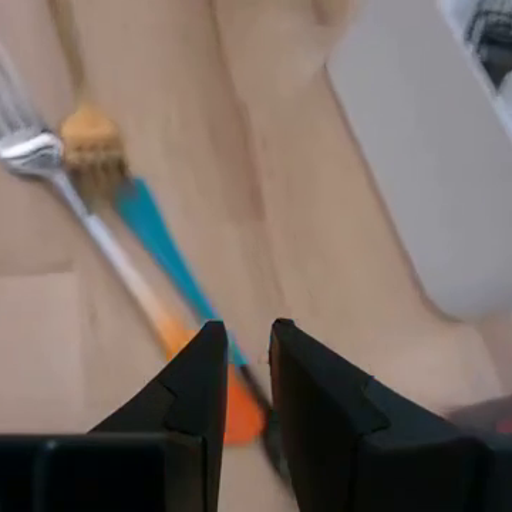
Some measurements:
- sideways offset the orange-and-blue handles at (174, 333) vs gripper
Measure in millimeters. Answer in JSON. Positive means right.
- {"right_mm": -25}
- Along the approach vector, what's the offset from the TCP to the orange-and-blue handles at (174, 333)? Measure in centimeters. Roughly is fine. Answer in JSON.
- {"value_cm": 7}
